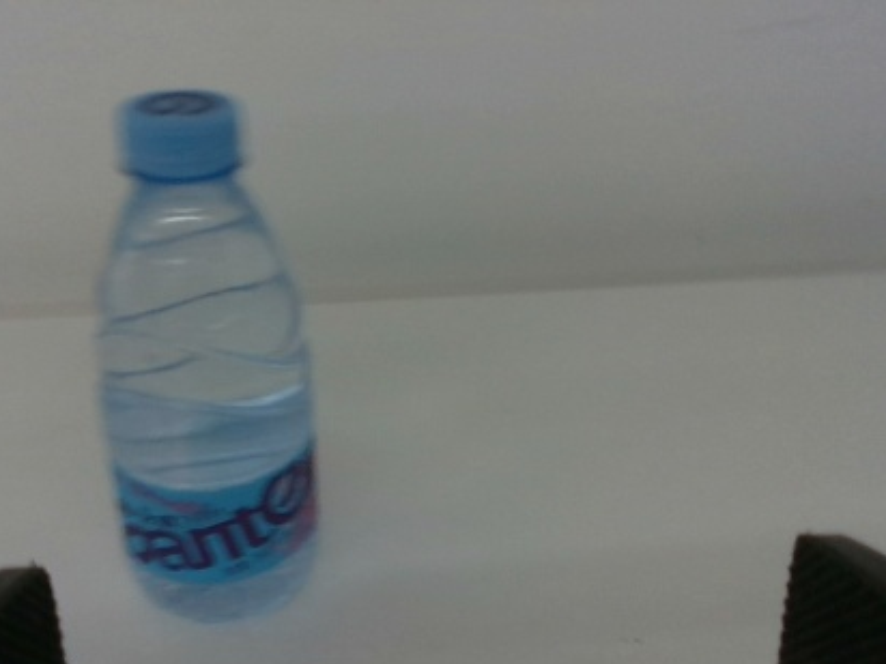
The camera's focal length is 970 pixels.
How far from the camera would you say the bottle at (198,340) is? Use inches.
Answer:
10.1 inches.
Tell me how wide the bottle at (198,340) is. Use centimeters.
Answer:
5.8 centimeters.
